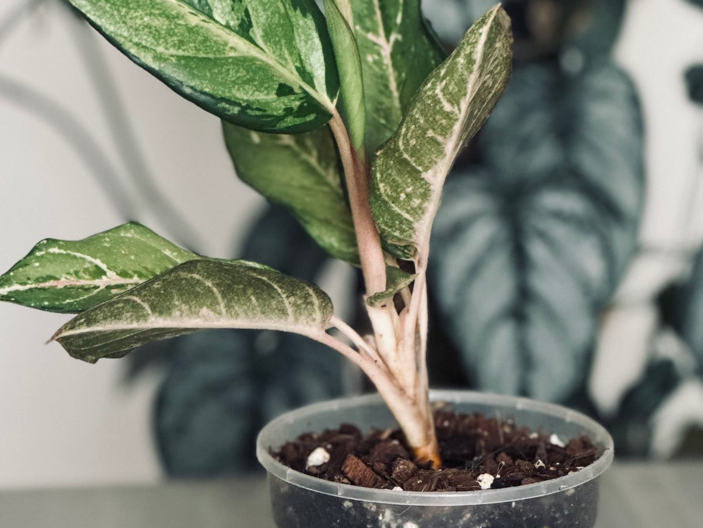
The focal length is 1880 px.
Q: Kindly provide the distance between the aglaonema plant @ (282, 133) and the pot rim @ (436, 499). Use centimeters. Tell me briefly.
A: I'd say 12.6 centimeters.
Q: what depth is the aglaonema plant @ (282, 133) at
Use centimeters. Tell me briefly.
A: Approximately 60.0 centimeters.
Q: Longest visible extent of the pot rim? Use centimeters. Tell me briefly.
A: It comes to about 11.5 centimeters.
